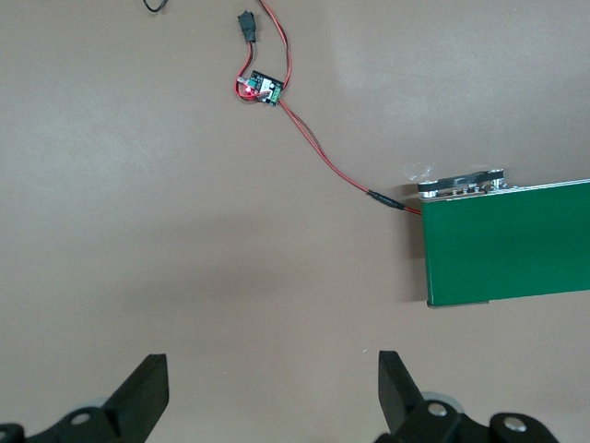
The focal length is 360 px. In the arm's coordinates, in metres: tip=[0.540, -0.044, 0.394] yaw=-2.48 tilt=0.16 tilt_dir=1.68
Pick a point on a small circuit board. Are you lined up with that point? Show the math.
Small circuit board: at (260, 88)
Going straight down, the gripper lands at: (313, 207)
Offset right in the picture ≈ -0.075 m
Offset up in the picture ≈ 0.176 m
Picture right, in the arm's axes = (cos(yaw), sin(yaw)) = (cos(-2.48), sin(-2.48)) = (-0.789, -0.614)
Picture up, in the arm's axes = (-sin(yaw), cos(yaw)) = (0.614, -0.789)
Move = offset right * picture right + offset up * picture up = -0.075 * (-0.789, -0.614) + 0.176 * (0.614, -0.789) = (0.167, -0.093) m
New position = tip + move = (0.540, -0.044) + (0.167, -0.093) = (0.707, -0.137) m
Distance to move = sqrt(0.167^2 + (-0.093)^2) = 0.191 m
Lined up (within 0.02 m)? 0.191 >= 0.02, so no
